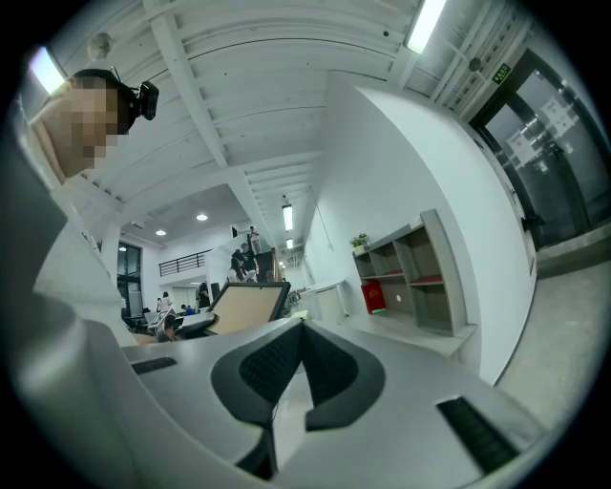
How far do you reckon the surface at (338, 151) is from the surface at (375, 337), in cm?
162.8 centimetres
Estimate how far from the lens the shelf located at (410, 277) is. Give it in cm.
71.9 centimetres
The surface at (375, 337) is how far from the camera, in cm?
7.4 centimetres
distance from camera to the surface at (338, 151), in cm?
132.5 centimetres
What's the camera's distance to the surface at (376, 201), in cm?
99.4 centimetres
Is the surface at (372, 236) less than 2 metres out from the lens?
Yes
